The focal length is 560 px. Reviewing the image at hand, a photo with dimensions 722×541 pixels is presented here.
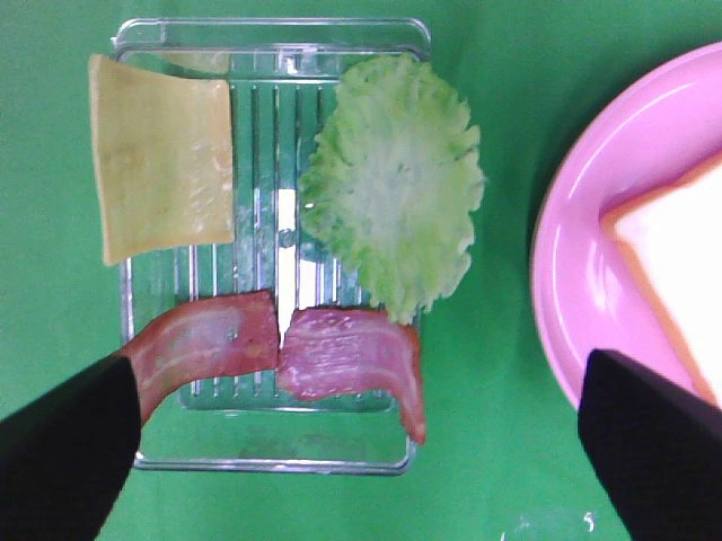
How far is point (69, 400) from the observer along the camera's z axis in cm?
9.5

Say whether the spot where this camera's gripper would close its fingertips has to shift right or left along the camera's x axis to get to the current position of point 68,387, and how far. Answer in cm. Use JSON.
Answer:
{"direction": "left", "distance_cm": 5.2}

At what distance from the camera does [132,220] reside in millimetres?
241

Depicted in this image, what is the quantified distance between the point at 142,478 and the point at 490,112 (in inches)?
10.67

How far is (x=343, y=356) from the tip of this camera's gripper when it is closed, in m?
0.173

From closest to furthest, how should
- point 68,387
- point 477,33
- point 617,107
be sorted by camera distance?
1. point 68,387
2. point 617,107
3. point 477,33

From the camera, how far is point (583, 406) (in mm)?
120

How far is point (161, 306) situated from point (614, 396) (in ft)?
0.800

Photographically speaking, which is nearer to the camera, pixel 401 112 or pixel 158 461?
pixel 401 112

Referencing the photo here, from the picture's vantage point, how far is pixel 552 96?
0.915ft

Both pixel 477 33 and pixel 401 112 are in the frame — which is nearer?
pixel 401 112

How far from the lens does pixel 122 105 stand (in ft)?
0.762

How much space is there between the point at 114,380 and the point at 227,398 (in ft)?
0.668

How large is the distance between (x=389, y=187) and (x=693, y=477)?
18.1cm

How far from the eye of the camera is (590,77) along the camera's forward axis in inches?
10.91

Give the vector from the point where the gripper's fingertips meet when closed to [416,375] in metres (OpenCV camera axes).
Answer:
(0.022, 0.019, 0.094)

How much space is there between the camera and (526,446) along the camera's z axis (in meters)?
0.303

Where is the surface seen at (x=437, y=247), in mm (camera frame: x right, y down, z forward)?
(31, 1, 221)

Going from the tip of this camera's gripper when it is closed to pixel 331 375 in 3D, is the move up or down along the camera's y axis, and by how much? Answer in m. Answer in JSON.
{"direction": "down", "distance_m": 0.037}

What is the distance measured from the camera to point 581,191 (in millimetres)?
274

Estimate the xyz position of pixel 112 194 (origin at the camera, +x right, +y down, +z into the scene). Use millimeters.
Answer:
(-99, -20, 225)

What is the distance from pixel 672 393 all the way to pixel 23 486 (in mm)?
105

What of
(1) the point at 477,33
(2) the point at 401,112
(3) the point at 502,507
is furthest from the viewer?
(3) the point at 502,507

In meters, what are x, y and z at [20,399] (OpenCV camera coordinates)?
(-0.184, 0.084, 0.306)

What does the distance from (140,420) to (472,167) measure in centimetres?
13.8

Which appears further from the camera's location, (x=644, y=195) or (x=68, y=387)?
(x=644, y=195)

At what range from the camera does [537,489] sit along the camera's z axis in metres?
0.306
